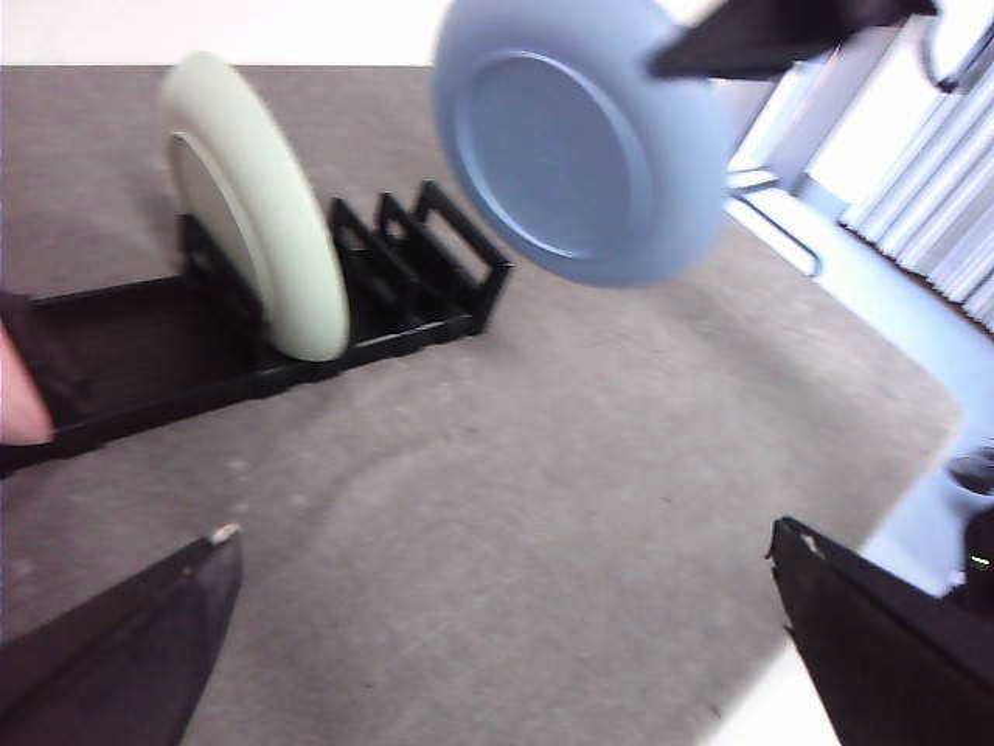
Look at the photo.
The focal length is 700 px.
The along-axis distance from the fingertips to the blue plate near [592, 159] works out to 295 millimetres.
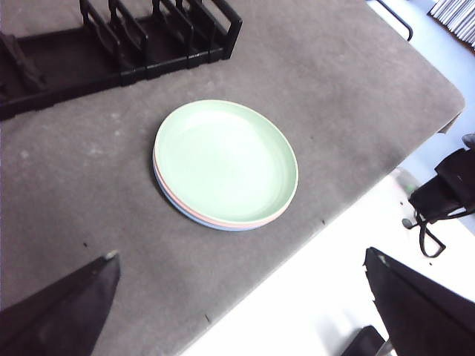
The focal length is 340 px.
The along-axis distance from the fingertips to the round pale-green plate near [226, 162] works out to 362 millimetres.
